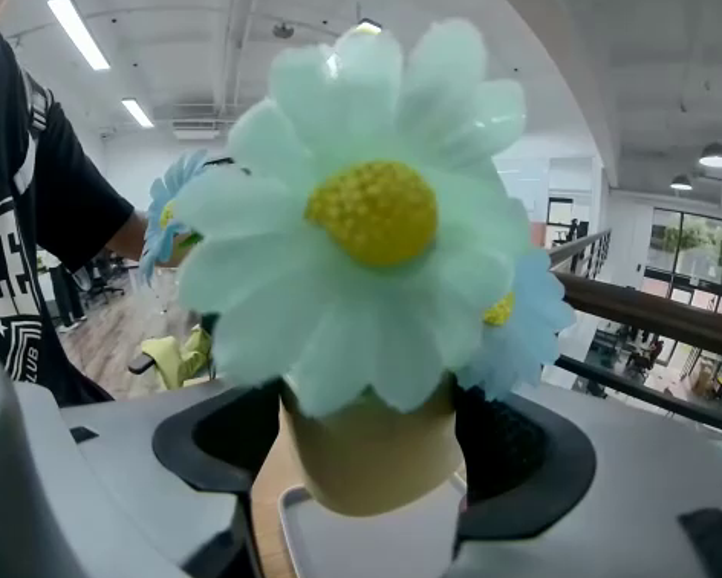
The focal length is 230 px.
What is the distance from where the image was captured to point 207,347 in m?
0.92

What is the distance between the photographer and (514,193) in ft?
13.05

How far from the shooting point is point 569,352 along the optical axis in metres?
1.57

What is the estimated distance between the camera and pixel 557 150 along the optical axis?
3.08 metres

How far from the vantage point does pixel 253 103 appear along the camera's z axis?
335.6 centimetres
